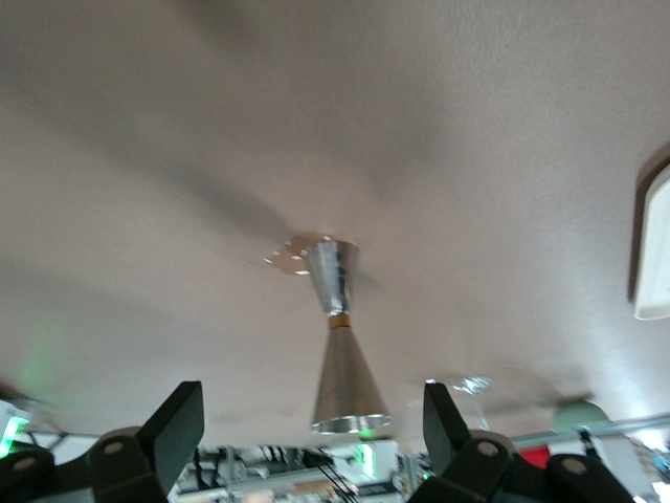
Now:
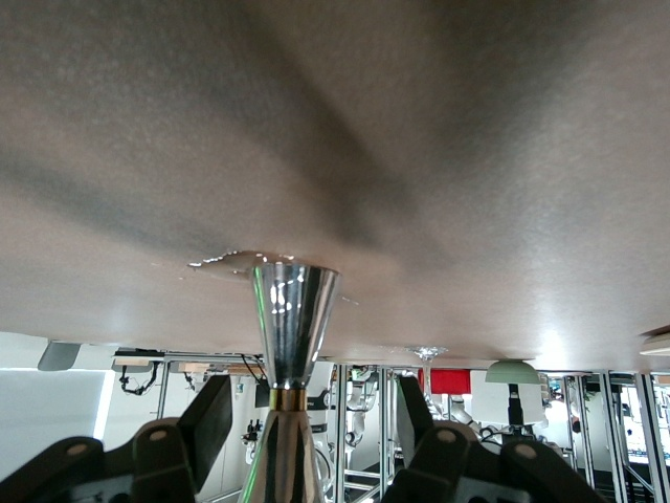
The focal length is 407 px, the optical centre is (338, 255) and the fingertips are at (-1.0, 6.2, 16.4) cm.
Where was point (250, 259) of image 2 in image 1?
[300, 244]
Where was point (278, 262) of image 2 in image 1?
[319, 243]
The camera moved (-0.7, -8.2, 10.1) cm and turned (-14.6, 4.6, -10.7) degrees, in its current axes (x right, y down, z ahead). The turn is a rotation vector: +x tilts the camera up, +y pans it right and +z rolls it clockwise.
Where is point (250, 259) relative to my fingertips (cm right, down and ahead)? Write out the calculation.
Match in image 1: (300, 244)
Lens distortion: small
With the camera's turn undone = (300, 244) rotated by (14.6, -4.6, 10.7) degrees = (277, 126)
Parallax in y = 126 − 259 = -133 px
Pixels from centre = 126 − 255 = -129 px
Depth = (focal length × move down − pixels from centre × move ahead) / parallax = (407 × (-8.2) − (-129) × 10.1) / (-133) = (-3337.4 − (-1302.9)) / (-133) = -2034.5 / (-133) = 15.3 cm
Right of the camera = (x − centre x) × depth / focal length = (250 − 338) × 15.3 / 407 = -3.3 cm
Down from the camera = (y − centre y) × depth / focal length = (259 − 255) × 15.3 / 407 = 0.2 cm
Offset = (right, down, depth) − fingertips = (-3.3, 0.2, 15.3) − (-1.0, 6.2, 16.4) = (-2.3, -6.0, -1.1) cm
Would closing now pinch that exact spot? no
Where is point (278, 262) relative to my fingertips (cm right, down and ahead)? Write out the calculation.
Match in image 1: (319, 243)
Lens distortion: small
With the camera's turn undone = (319, 243) rotated by (14.6, -4.6, 10.7) degrees = (297, 129)
Parallax in y = 129 − 262 = -133 px
Pixels from centre = 129 − 255 = -126 px
Depth = (focal length × move down − pixels from centre × move ahead) / parallax = (407 × (-8.2) − (-126) × 10.1) / (-133) = (-3337.4 − (-1272.6)) / (-133) = -2064.8 / (-133) = 15.5 cm
Right of the camera = (x − centre x) × depth / focal length = (278 − 338) × 15.5 / 407 = -2.3 cm
Down from the camera = (y − centre y) × depth / focal length = (262 − 255) × 15.5 / 407 = 0.3 cm
Offset = (right, down, depth) − fingertips = (-2.3, 0.3, 15.5) − (-1.0, 6.2, 16.4) = (-1.3, -5.9, -0.9) cm
Would closing now pinch that exact spot? no
